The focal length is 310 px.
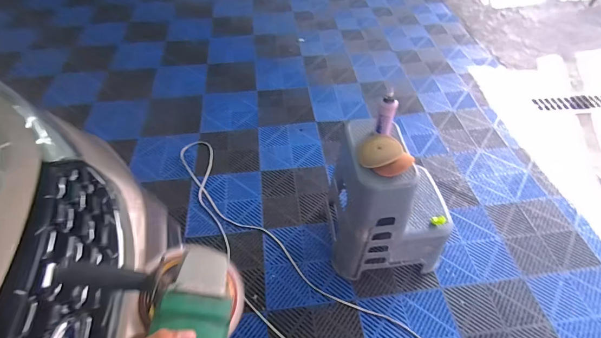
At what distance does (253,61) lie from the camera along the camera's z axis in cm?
265.5

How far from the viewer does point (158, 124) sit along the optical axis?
233.5 centimetres

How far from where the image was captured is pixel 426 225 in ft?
4.12

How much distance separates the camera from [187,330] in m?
0.32

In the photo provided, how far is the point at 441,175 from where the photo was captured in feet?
5.88

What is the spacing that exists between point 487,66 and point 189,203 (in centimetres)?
242.7

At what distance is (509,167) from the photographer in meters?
1.81

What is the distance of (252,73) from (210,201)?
1.32 meters

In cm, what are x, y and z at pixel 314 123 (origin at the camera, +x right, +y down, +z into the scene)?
(9.6, -30.3, 206.3)

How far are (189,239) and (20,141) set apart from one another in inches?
36.03

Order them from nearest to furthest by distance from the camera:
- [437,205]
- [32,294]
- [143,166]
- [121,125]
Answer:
[32,294] < [437,205] < [143,166] < [121,125]

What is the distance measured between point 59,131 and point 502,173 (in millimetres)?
2070

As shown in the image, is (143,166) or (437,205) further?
(143,166)

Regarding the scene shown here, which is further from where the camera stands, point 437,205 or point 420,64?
point 420,64

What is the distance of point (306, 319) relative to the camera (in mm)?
1316

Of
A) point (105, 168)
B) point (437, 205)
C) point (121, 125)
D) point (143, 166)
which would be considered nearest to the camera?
point (105, 168)

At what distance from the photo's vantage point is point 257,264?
4.862 ft

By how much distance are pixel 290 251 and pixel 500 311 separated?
3.117 ft

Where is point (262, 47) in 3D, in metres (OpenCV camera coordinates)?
(-0.326, -1.053, 2.666)

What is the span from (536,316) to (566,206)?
649 millimetres

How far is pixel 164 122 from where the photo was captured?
234.8 centimetres

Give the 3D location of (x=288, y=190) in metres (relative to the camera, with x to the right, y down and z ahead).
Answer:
(-0.068, 0.119, 1.713)

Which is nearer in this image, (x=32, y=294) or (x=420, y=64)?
(x=32, y=294)
